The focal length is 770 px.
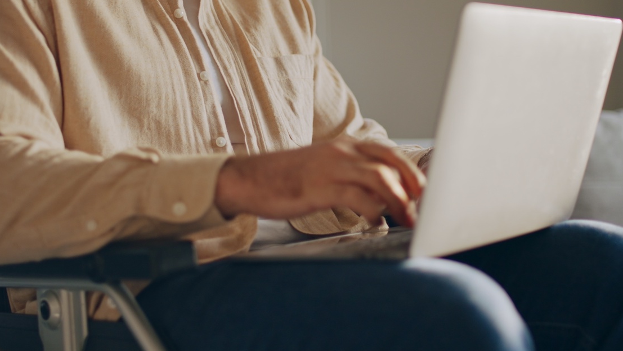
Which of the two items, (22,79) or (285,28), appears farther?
(285,28)

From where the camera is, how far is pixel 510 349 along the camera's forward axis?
1.96ft

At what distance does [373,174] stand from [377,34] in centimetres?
250

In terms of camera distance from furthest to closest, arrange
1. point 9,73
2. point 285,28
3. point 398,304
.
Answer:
point 285,28
point 9,73
point 398,304

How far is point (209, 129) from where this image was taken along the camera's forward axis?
102cm

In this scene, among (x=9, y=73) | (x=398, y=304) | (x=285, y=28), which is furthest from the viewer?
(x=285, y=28)

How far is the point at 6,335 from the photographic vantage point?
907 millimetres

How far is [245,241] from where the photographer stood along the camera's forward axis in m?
0.96

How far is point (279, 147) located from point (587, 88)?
1.53 ft

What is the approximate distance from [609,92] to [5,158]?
3305 millimetres

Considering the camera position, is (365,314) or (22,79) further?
(22,79)

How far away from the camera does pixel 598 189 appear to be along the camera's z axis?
5.81 ft

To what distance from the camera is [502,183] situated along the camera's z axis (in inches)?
28.7

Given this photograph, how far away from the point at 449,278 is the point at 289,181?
159 millimetres

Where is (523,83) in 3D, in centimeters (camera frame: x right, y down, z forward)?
(19, -8, 70)

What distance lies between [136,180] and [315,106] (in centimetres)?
65

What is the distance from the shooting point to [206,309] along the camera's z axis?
71 centimetres

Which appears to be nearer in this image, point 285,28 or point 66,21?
point 66,21

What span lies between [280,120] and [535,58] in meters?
0.52

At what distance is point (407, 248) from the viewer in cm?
71

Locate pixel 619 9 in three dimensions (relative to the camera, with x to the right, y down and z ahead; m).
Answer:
(1.41, -0.76, 3.52)

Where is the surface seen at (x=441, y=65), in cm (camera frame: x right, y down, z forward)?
(54, -46, 319)

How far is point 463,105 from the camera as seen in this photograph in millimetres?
624
